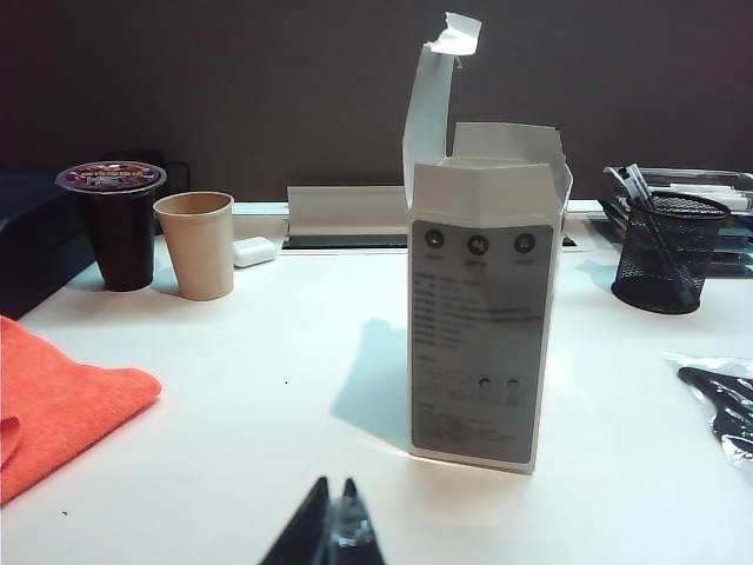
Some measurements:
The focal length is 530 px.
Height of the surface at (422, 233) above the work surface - 15 cm
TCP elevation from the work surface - 17 cm
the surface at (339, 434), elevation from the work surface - 0 cm
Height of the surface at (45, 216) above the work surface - 8 cm
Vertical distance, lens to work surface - 25 cm
